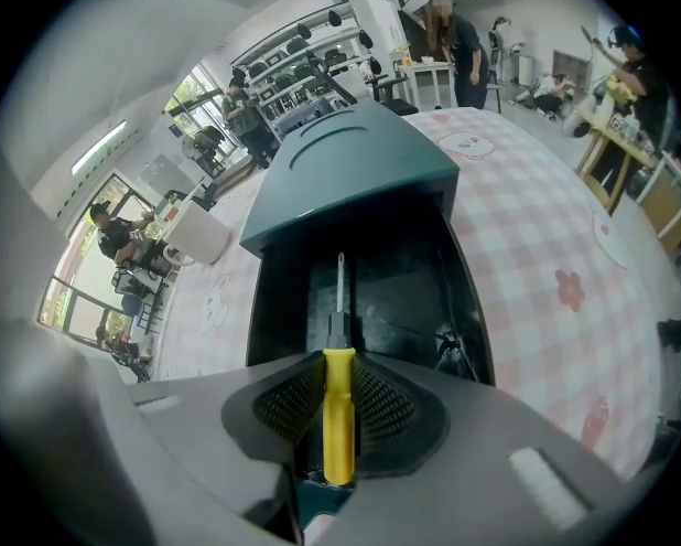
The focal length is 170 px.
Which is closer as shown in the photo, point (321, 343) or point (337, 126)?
point (321, 343)

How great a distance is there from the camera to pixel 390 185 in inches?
3.24

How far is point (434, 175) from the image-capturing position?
0.074 m

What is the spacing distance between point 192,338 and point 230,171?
4718 mm

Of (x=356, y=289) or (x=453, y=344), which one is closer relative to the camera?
(x=453, y=344)

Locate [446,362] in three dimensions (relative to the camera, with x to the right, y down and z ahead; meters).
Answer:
(0.064, 0.054, 0.083)

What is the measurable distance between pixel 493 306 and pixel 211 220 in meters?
0.372

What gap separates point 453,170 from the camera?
7.0 centimetres

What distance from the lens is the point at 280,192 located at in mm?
123

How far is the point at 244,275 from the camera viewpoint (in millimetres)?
208

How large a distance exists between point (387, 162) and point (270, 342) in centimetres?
14.3

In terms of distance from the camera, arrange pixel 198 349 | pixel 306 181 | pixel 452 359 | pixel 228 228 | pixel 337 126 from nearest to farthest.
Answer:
pixel 452 359 → pixel 306 181 → pixel 337 126 → pixel 198 349 → pixel 228 228

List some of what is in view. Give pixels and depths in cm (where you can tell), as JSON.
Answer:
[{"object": "thin metal shaft", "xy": [341, 284]}, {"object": "yellow-handled screwdriver", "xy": [337, 413], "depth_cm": 8.8}, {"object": "teal lid", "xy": [345, 160], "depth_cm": 11.1}]

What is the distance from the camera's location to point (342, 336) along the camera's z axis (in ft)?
0.322

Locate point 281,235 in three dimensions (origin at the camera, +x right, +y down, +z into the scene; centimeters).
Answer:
(-4.1, -2.6, 11.1)

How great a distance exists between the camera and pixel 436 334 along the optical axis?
3.57 inches

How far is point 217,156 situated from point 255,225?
6.801m

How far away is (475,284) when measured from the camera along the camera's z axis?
99 mm
